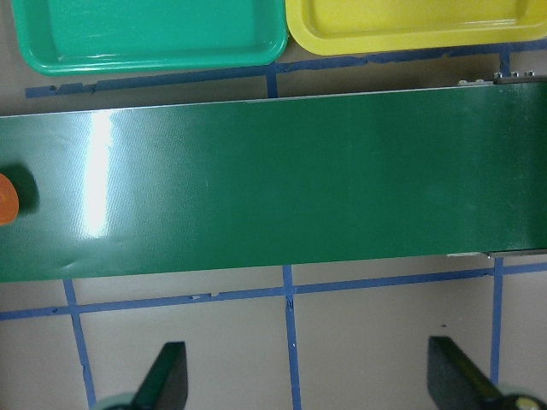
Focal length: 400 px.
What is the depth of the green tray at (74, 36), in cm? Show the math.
True size ≈ 24.8 cm
Edge pixels: (19, 37), (285, 37)
Apparent size = 285 - 19 = 266 px
Distance = focal length * true size / apparent size = 400 * 24.8 / 266 = 37.3 cm
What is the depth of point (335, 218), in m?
0.357
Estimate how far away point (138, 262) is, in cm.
36.4
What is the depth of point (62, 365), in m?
0.466
